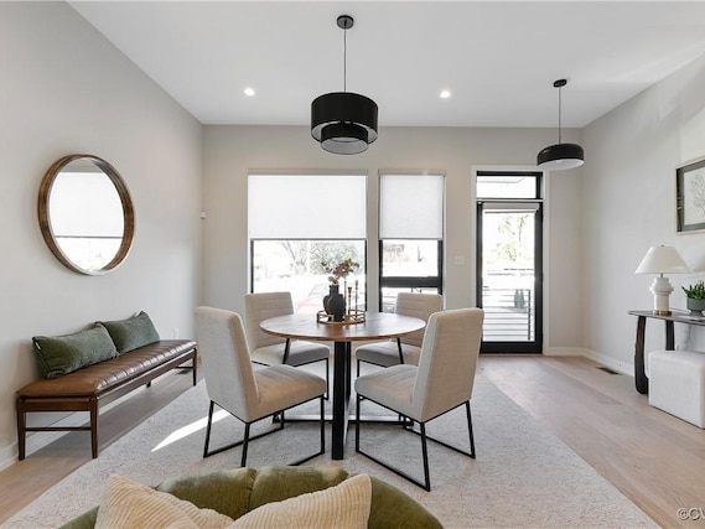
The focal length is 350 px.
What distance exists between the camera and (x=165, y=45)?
2.95m

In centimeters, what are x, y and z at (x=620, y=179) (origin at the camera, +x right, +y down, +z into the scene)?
(311, -99, 396)

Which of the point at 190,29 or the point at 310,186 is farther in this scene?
the point at 310,186

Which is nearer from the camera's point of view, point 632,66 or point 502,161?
point 632,66

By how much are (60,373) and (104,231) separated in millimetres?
1187

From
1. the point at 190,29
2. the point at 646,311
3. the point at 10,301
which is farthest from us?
the point at 646,311

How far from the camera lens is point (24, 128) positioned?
2200 millimetres

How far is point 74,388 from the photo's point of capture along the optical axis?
6.90 feet

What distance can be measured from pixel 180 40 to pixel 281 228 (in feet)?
7.43

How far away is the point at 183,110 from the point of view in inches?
163

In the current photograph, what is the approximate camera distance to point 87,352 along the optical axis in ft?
7.84

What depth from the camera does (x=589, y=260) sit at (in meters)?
4.47

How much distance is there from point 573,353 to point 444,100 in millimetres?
3647

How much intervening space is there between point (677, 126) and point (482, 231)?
2.13 m

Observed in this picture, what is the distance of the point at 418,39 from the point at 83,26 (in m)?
2.58

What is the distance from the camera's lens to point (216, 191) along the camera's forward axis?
4.61m

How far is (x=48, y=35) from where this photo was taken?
238cm

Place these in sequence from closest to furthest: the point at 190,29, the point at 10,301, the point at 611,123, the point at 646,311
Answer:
1. the point at 10,301
2. the point at 190,29
3. the point at 646,311
4. the point at 611,123

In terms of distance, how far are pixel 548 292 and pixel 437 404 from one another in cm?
346

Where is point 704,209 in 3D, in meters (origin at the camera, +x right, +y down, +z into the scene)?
(3.10, -0.48, 2.99)

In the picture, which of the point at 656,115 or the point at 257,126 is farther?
the point at 257,126

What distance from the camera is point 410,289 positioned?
15.3 feet

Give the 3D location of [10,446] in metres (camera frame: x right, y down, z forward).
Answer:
(-2.06, 1.10, 2.12)
